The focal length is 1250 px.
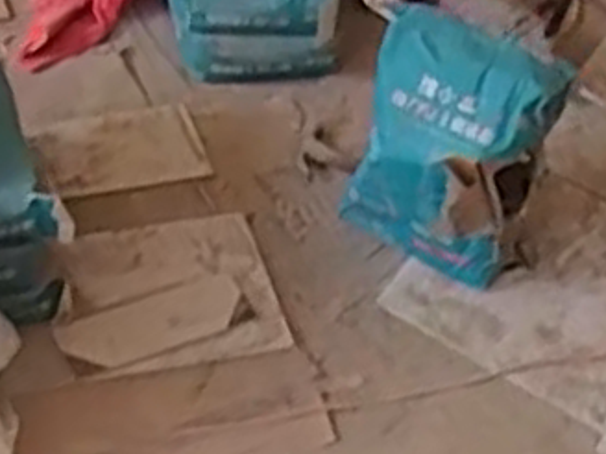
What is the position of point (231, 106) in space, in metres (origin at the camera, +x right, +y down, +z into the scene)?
(-0.124, -0.210, 2.188)

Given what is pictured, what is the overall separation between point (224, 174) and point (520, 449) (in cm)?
65.6

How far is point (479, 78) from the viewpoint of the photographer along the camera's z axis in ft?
5.861

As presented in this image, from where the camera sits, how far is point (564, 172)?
2.151 m

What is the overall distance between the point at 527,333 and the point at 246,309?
0.429 metres

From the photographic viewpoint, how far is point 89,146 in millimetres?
2062

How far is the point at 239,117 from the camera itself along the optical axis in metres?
2.159

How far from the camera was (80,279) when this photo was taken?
1.851m

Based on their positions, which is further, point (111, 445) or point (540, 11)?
point (540, 11)

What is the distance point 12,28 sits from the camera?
7.084 ft

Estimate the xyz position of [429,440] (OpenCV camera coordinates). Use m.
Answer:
(0.181, 0.305, 1.790)

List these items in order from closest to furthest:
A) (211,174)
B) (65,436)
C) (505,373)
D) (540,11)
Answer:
1. (65,436)
2. (505,373)
3. (211,174)
4. (540,11)

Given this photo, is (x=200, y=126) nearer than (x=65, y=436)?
No

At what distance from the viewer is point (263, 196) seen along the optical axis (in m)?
2.035

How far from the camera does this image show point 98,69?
2187mm

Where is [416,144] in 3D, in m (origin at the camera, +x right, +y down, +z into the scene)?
(0.165, -0.119, 1.855)

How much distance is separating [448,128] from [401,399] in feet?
1.301

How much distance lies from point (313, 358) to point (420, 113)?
0.390 m

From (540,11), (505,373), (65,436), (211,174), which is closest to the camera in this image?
(65,436)

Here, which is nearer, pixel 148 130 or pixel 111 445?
pixel 111 445

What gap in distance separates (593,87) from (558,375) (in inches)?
25.97

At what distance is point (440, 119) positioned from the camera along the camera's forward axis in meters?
1.825

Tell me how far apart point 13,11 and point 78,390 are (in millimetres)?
770
